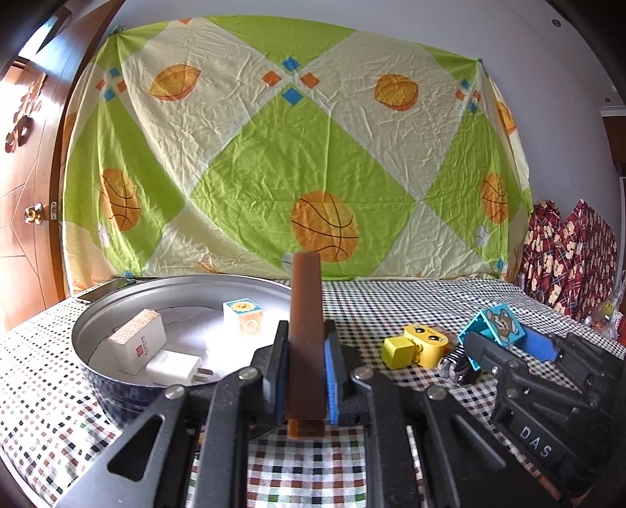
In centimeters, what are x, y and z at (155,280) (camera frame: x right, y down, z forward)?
(-22.2, 1.9, 30.5)

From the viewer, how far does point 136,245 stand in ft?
1.547

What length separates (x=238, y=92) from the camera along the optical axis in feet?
1.391

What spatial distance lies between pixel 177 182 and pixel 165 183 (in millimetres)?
35

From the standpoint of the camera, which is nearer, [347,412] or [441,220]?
[347,412]

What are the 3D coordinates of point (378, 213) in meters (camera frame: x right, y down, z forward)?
(0.168, -0.124, 0.529)

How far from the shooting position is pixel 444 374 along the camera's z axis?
7.53 inches

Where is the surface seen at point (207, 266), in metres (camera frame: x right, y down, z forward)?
(-0.233, -0.001, 0.535)

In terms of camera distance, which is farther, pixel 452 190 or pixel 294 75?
pixel 452 190

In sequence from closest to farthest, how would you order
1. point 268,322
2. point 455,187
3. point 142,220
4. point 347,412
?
point 347,412 < point 268,322 < point 142,220 < point 455,187

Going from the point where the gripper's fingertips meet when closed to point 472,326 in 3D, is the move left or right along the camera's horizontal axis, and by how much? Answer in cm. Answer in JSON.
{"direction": "right", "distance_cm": 11.6}

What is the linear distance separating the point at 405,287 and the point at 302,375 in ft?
1.681

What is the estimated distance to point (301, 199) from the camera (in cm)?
50.2

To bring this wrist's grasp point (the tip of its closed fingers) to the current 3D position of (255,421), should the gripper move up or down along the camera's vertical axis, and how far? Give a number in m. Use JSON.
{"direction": "down", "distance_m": 0.017}

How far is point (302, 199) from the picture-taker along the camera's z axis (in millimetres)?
502

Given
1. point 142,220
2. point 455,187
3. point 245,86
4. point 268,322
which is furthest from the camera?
point 455,187

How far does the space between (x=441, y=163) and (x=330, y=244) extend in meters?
0.377

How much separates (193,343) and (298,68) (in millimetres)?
605

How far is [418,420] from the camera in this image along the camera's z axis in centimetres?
6.1

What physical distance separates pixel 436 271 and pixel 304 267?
57.4cm

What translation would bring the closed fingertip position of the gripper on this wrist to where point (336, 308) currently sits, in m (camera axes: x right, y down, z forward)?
(0.055, 0.038, 0.289)

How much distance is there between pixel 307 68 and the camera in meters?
0.427

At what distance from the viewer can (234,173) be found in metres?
0.472

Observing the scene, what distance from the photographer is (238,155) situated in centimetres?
46.2

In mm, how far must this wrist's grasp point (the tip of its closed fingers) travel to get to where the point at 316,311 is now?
21

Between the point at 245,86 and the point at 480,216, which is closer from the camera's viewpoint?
the point at 245,86

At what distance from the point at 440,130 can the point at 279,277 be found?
586 millimetres
